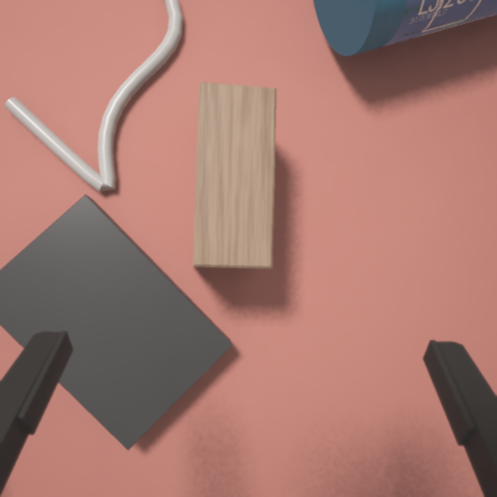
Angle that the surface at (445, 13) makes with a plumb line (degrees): 15
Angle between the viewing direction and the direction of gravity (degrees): 8
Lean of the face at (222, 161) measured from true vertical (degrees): 90
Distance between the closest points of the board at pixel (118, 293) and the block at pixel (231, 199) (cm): 1.1
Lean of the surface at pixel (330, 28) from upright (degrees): 0
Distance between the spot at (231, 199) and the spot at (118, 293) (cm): 6.7
